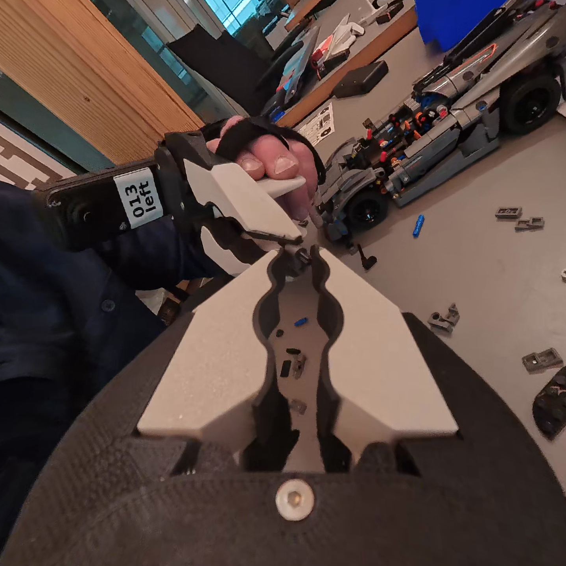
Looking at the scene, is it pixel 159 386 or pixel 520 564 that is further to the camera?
pixel 159 386

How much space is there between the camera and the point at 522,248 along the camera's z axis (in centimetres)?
21.5

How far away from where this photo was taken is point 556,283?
7.40 inches

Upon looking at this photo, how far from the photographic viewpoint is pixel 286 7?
465.1 centimetres

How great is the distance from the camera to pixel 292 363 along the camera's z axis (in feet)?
1.005

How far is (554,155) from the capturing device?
0.787 feet

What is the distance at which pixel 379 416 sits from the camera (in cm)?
6.5

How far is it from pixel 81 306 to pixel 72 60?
559 millimetres

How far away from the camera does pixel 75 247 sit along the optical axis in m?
0.218

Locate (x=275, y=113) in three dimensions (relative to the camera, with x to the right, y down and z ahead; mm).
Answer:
(-15, -423, 790)

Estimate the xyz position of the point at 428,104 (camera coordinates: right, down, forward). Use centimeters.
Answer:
(14.2, -17.3, 29.9)

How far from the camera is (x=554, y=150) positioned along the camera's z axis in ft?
0.796

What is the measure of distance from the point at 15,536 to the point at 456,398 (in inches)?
3.22

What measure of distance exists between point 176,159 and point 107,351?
0.262m

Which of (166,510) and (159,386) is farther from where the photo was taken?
(159,386)

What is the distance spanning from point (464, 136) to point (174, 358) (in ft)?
1.077

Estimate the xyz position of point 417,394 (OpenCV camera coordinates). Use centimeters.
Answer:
(3.0, 2.5, 6.9)

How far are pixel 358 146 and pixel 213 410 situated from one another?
1.226ft

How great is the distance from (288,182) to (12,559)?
17.5 cm

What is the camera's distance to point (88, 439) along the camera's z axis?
6.4 centimetres
